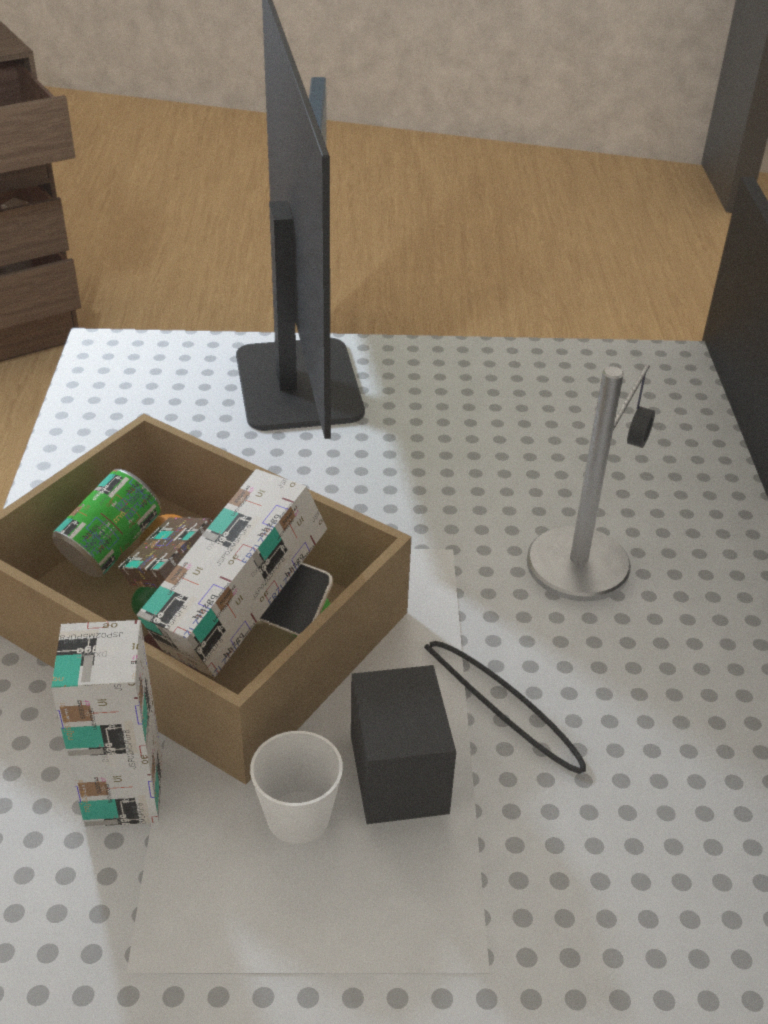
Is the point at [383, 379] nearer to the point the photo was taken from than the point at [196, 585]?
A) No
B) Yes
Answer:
A
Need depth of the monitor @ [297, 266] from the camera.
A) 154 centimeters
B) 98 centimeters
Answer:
A
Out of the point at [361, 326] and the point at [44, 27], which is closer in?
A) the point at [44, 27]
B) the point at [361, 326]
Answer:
B
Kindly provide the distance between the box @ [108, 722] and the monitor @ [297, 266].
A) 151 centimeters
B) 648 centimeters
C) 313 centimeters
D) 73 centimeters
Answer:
D
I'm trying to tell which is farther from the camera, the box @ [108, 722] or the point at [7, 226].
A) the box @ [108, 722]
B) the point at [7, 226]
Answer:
B
